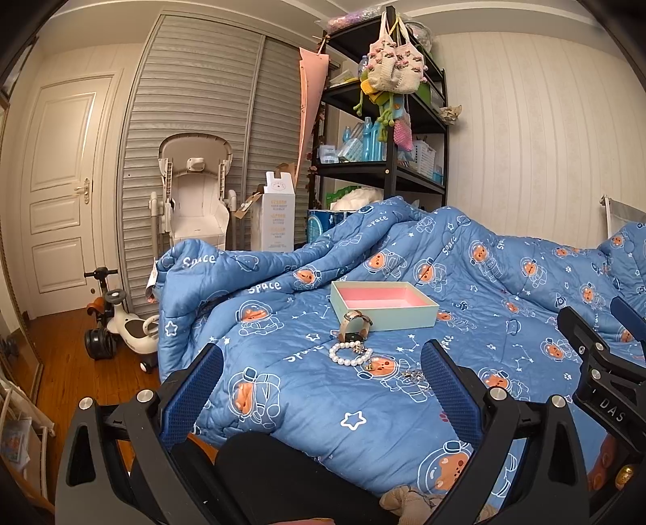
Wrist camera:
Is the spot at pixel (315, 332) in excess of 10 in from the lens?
Yes
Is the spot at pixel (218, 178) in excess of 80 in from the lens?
No
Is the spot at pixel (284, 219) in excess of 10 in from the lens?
Yes
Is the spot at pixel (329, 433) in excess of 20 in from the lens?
No
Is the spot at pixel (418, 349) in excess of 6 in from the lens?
Yes
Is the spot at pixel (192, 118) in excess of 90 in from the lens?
No
